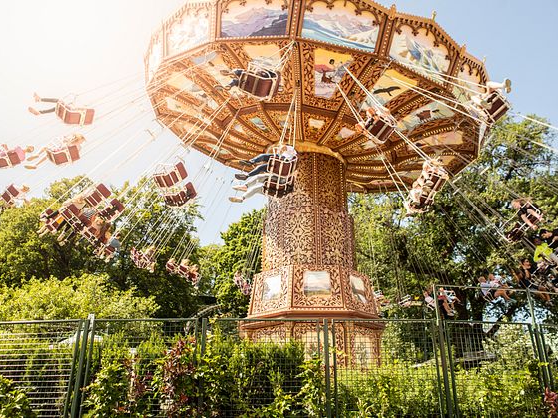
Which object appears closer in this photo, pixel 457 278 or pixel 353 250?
pixel 353 250

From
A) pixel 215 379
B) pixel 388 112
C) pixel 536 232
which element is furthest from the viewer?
pixel 536 232

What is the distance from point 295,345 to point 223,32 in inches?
228

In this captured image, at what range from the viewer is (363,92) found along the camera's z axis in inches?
392

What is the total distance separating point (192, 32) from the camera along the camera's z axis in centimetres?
937

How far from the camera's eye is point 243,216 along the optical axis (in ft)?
93.4

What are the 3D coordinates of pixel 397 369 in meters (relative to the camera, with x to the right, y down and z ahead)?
(1.54, 2.08, 6.14)

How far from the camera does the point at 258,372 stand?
598 centimetres

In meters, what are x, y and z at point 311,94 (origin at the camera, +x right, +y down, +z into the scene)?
(0.70, -2.44, 10.17)

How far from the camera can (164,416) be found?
555 centimetres

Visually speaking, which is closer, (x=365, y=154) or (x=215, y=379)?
(x=215, y=379)

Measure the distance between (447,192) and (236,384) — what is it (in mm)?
17096

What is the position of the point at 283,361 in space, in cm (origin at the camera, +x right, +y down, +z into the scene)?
(7, 199, 625)

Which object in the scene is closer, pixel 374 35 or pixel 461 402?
pixel 461 402

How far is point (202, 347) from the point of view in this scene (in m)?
5.92

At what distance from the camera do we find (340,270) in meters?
9.75

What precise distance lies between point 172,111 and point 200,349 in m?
7.46

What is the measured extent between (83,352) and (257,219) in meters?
21.1

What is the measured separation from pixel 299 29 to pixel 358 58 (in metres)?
1.28

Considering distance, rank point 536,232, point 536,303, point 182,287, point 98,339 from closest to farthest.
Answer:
point 98,339
point 536,232
point 536,303
point 182,287

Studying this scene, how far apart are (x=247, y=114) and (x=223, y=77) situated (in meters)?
1.23

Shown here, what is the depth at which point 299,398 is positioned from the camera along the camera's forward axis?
5783mm

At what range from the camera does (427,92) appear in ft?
31.4
